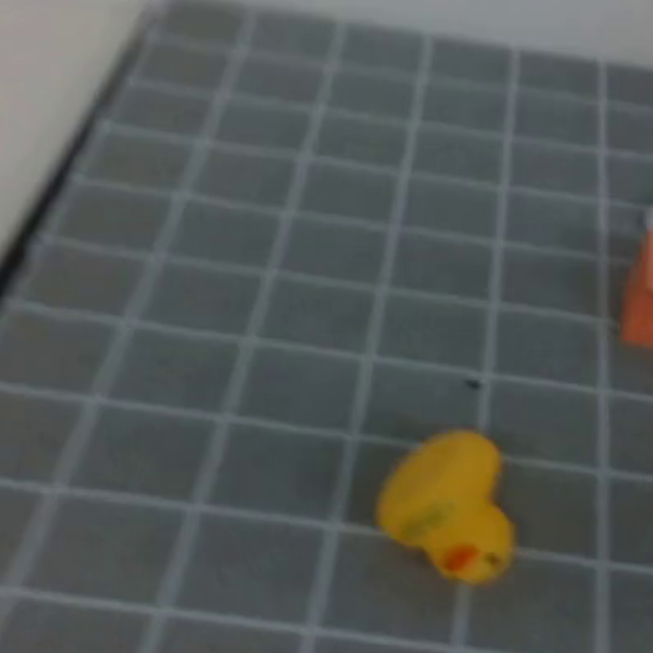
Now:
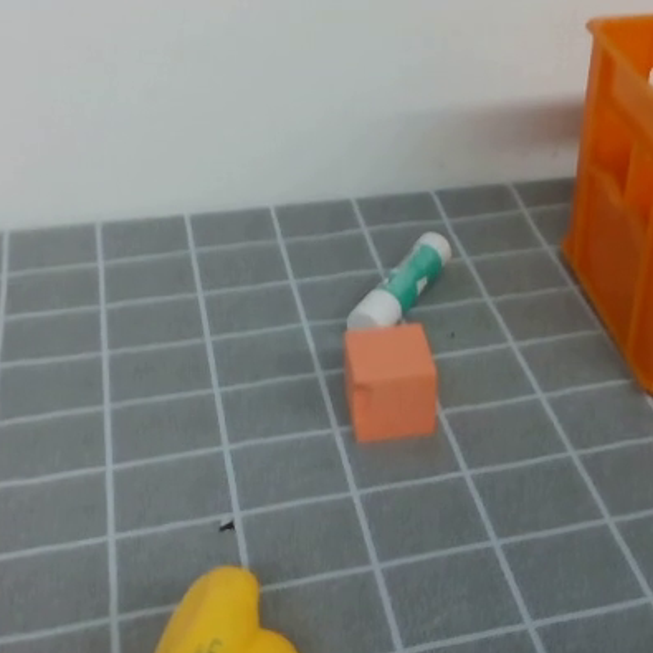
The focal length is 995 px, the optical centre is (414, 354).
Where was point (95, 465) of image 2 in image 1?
[370, 282]
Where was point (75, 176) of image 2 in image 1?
out of view
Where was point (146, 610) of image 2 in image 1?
[380, 438]
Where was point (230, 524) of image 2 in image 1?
[478, 383]
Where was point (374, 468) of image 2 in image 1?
[629, 373]
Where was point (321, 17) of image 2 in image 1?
out of view
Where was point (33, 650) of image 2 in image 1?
[280, 438]
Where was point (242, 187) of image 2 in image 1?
[579, 33]
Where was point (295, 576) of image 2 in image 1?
[524, 453]
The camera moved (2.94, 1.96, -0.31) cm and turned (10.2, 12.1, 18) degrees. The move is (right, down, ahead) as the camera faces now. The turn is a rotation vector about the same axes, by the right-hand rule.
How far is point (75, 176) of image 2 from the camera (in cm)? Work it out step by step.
Match in image 1: out of view, so can't triangulate
Depth by eye ≈ 56.6 cm
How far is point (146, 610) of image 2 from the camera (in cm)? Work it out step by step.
Match in image 1: (380, 438)
Lens distortion: small
Corrected for the turn = (380, 438) rotated by (-10.2, -12.1, -18) degrees = (222, 665)
Shift in x = 222 − 146 = 76 px
Pixels from centre = 222 − 414 = -192 px
Depth = (focal length × move right − pixels from centre × move ahead) ÷ shift = (995 × 2.94 − (-192) × (-0.31)) ÷ 76 = (2925.3 − 59.52) ÷ 76 = 2865.78 ÷ 76 = 37.7 cm
